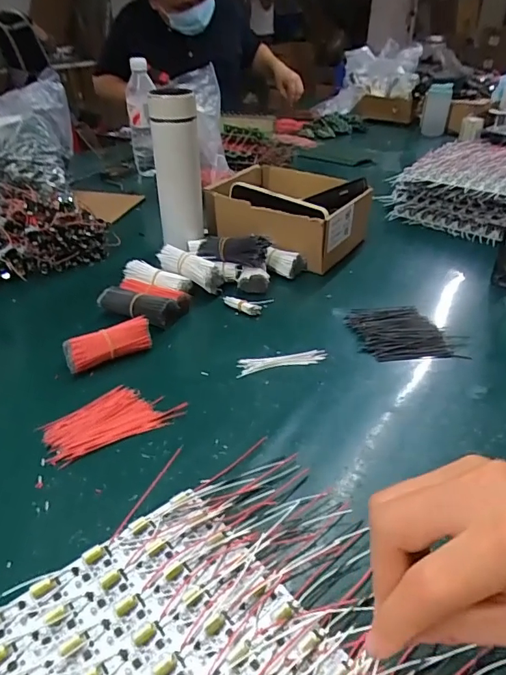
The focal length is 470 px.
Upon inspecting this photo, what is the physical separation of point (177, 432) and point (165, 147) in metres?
0.401

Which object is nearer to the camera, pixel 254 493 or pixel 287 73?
pixel 254 493

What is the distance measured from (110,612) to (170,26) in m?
1.439

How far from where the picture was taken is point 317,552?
1.077 ft

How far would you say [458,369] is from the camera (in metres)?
0.500

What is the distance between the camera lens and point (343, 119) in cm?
151.7

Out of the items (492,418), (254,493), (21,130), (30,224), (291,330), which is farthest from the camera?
(21,130)

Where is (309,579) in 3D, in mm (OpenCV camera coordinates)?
(38, 161, 314)

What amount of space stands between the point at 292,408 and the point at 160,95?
0.406 meters

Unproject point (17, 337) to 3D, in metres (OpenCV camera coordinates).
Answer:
(-0.272, 0.000, 0.547)

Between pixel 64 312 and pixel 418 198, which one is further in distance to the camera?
pixel 418 198

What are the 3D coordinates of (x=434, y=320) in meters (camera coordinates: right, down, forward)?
(0.217, -0.021, 0.566)

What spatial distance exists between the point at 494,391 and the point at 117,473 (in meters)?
0.366

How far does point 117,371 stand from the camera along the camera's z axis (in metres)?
0.490

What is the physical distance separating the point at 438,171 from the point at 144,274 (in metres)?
0.544

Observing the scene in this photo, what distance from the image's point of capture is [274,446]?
413 mm

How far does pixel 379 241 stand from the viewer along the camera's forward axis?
0.767 meters

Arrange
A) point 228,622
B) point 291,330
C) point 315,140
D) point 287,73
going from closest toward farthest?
point 228,622 < point 291,330 < point 315,140 < point 287,73

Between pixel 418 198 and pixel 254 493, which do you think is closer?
pixel 254 493

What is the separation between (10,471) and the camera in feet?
1.269

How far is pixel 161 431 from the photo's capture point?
425 millimetres

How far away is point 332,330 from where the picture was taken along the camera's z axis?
56.1 centimetres

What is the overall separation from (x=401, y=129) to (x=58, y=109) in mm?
1193
